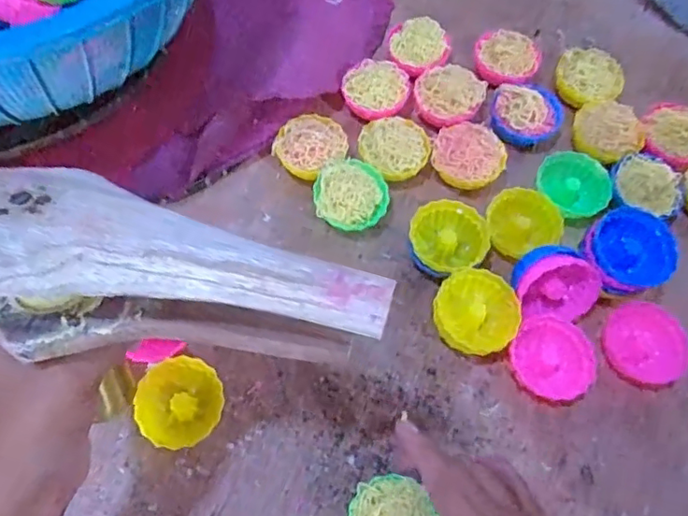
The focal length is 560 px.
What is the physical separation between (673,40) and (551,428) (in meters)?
0.42

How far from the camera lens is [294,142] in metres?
0.48

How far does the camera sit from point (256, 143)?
0.49 meters

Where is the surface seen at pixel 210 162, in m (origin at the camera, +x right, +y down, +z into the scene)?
(-0.114, -0.082, 0.474)

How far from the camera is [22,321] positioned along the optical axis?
0.749 feet

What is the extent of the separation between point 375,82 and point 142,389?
32.5cm

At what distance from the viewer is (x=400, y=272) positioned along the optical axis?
46.6cm

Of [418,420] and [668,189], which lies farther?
[668,189]

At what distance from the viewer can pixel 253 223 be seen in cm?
47.6

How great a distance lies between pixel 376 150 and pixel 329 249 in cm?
9.4

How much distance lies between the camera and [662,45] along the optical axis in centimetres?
58.5

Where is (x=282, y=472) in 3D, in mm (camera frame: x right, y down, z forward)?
(-43, 151, 393)

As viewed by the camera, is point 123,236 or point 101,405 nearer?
point 123,236

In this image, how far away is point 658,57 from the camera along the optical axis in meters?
0.58

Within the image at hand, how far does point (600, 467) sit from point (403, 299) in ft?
0.61

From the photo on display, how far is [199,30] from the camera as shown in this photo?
49.4cm

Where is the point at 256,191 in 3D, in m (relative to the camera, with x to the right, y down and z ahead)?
(-0.076, -0.058, 0.487)

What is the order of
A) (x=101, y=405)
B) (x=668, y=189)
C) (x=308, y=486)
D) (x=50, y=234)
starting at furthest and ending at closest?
(x=668, y=189) > (x=308, y=486) > (x=101, y=405) > (x=50, y=234)

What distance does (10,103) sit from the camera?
36.6cm

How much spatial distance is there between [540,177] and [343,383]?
245mm

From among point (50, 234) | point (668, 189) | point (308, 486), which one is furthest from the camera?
point (668, 189)

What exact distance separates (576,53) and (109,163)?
0.43 metres
